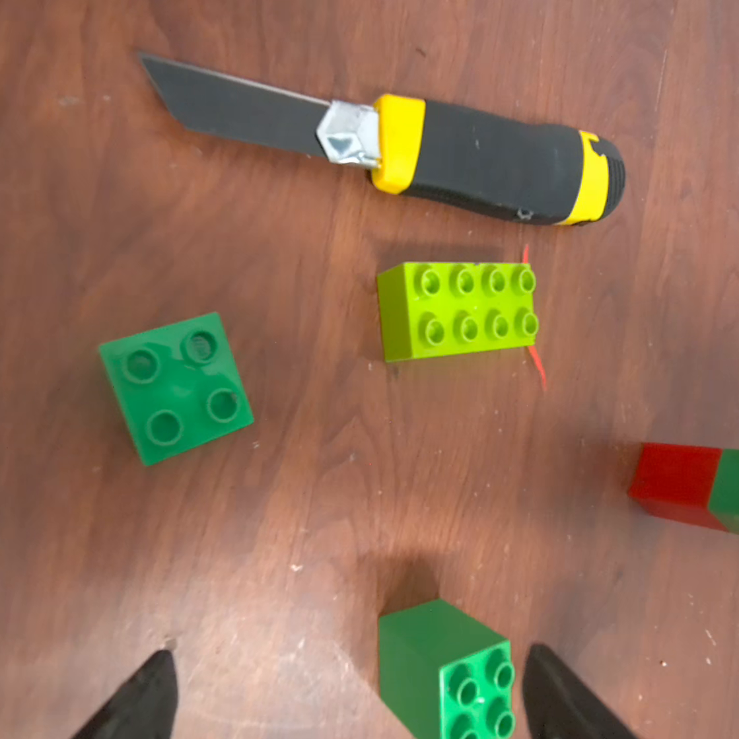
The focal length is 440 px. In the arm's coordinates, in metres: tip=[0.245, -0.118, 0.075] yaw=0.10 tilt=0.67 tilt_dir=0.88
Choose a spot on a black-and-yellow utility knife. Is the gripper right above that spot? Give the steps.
Black-and-yellow utility knife: pixel (417, 148)
Where the gripper would land: (263, 564)
Error right in the picture ≈ 0.052 m
Error up in the picture ≈ 0.136 m
Picture right, in the arm's axes = (cos(yaw), sin(yaw)) = (cos(0.10), sin(0.10)) = (0.995, 0.100)
Picture up, in the arm's axes = (-sin(yaw), cos(yaw)) = (-0.100, 0.995)
Move = error right · picture right + error up · picture up = 0.052 · (0.995, 0.100) + 0.136 · (-0.100, 0.995) = (0.038, 0.141) m
Goal = tip + move = (0.245, -0.118) + (0.038, 0.141) = (0.283, 0.023) m
Distance to move = √(0.038² + 0.141²) = 0.146 m
Lined up (within 0.02 m)? 0.146 ≥ 0.02, so no
